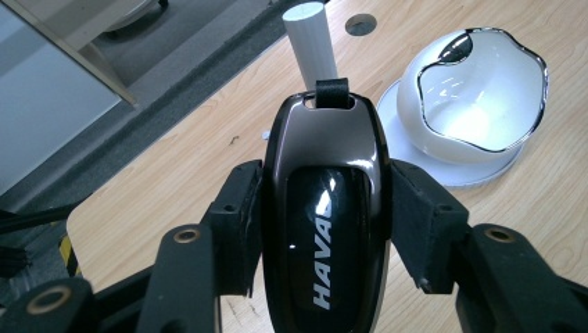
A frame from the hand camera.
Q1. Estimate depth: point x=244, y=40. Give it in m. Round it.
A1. 1.39 metres

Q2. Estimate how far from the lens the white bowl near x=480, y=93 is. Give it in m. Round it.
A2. 0.34 metres

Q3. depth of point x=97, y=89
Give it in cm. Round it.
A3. 123 centimetres

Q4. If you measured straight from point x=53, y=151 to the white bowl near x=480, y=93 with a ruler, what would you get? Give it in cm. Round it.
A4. 155 centimetres

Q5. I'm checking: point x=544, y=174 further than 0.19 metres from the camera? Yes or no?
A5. yes

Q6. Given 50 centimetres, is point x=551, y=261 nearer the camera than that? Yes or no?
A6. yes

